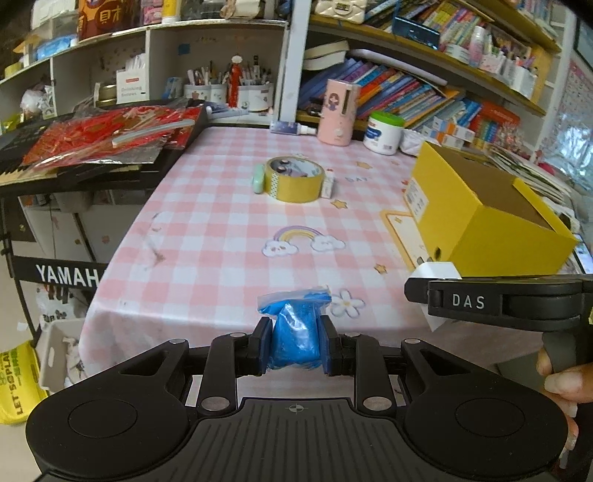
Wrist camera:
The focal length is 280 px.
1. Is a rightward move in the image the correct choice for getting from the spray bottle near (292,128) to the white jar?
Yes.
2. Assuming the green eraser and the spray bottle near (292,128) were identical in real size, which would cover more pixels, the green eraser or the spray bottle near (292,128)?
The green eraser.
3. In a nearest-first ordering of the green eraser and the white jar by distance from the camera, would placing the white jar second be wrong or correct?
Correct.
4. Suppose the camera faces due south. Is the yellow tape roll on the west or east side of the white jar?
East.
